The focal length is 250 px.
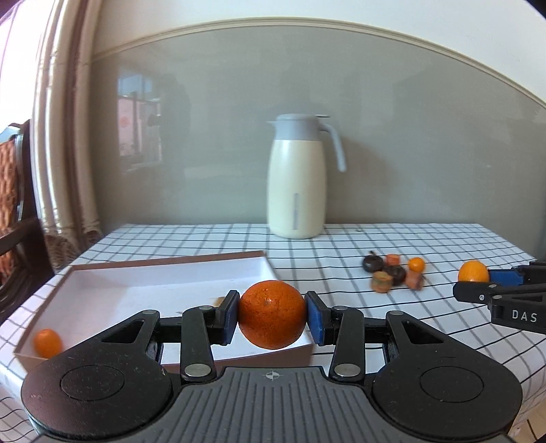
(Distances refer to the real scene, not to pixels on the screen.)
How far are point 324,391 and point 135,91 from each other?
796mm

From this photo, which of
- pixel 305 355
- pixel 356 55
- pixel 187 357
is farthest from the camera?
pixel 356 55

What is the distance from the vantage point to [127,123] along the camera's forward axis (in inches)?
23.66

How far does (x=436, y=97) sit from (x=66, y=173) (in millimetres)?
1095

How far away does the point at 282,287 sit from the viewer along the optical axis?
5.43 inches

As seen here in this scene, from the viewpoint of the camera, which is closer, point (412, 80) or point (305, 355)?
point (305, 355)

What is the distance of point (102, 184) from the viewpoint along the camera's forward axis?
0.66 metres

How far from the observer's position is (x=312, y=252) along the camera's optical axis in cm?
51.7

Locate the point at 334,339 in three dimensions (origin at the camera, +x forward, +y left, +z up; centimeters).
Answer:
(9.8, -2.6, -4.3)

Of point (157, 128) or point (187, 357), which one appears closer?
point (187, 357)

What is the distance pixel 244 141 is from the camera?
628 millimetres

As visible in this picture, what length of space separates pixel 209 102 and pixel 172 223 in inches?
13.94

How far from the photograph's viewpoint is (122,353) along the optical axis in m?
0.06

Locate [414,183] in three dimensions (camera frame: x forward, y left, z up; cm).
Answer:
(65.5, -41.6, 15.3)

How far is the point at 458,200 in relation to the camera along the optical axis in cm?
66.6

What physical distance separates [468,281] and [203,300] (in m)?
0.33

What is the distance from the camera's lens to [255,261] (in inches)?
16.07

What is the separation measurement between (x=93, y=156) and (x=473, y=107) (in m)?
1.23

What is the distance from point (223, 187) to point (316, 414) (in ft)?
2.17

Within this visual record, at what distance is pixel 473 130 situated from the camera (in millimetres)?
584

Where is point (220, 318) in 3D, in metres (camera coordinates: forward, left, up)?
(0.103, 0.022, -0.035)

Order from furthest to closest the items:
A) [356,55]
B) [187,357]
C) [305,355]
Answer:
[356,55] > [305,355] > [187,357]

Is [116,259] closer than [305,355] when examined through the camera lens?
No
